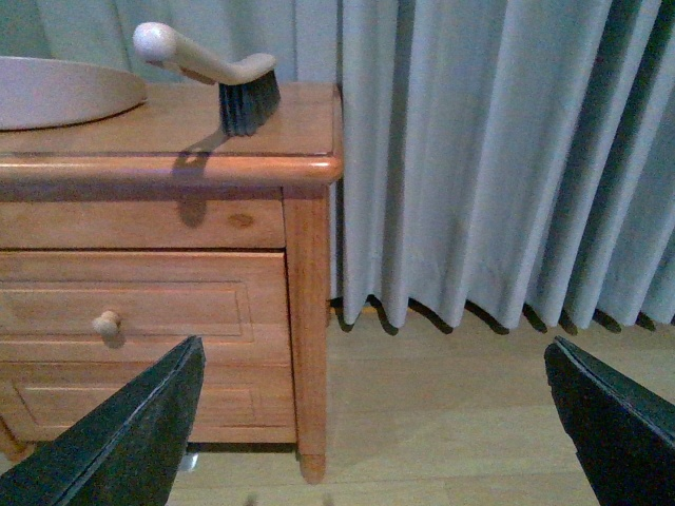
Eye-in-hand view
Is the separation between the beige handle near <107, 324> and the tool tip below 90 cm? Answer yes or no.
yes
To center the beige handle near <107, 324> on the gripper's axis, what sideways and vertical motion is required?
25.2 cm to the left; 21.2 cm down
